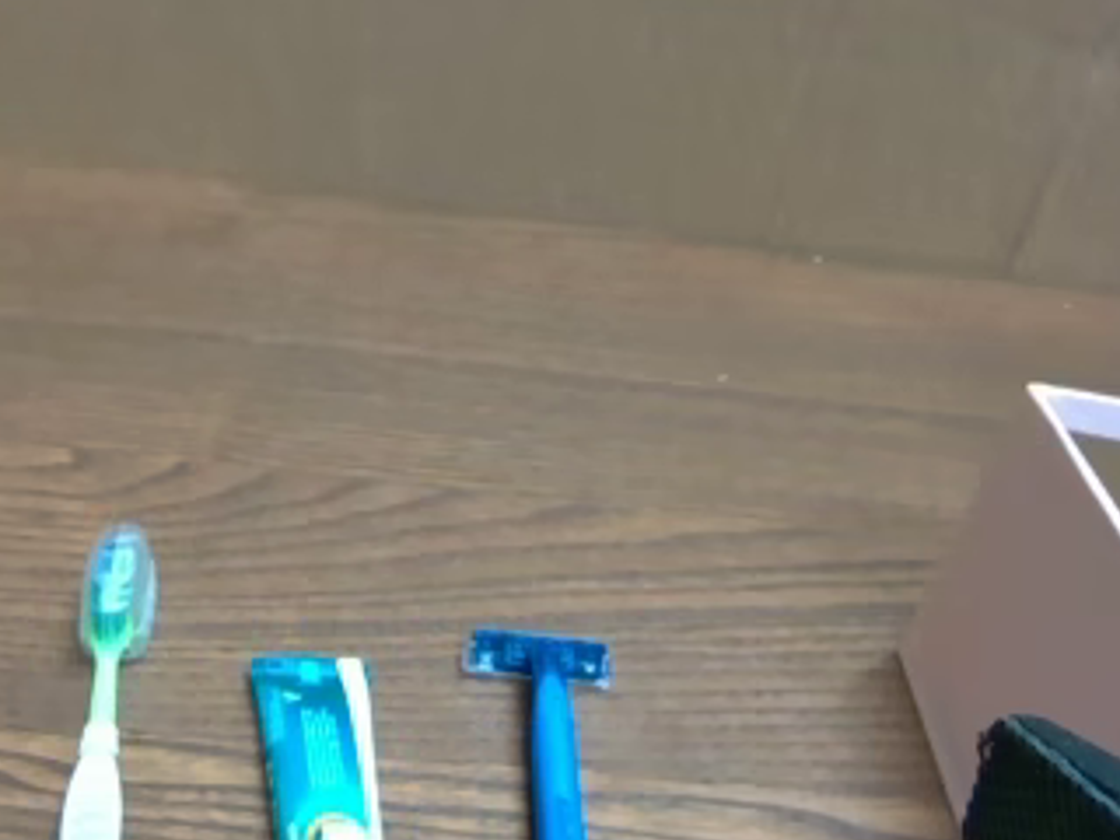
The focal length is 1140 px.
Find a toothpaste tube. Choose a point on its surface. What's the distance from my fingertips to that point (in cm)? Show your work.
Where the fingertips would meet: at (413, 755), depth ≈ 9.5 cm
Toothpaste tube: at (316, 701), depth ≈ 30.1 cm
Forward = object depth − fingertip depth = 30.1 − 9.5 = 20.6 cm
Right of the fingertips ≈ -2.8 cm
Down from the fingertips ≈ 5.8 cm
Straight-line distance = √(forward² + right² + down²) = √(20.6² + (-2.8)² + 5.8²) = 21.6 cm
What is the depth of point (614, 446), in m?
0.444
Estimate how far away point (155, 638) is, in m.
0.324
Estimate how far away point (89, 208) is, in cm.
55.8
